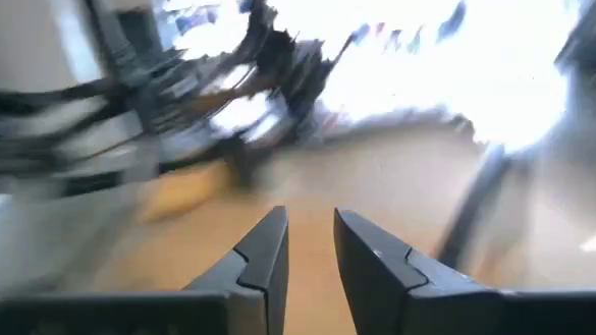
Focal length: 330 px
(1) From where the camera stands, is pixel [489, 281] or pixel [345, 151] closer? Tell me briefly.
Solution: Looks like pixel [489, 281].
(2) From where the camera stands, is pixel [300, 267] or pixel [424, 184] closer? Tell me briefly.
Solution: Looks like pixel [300, 267].
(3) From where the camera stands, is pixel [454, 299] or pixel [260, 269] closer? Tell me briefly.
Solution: Looks like pixel [454, 299].
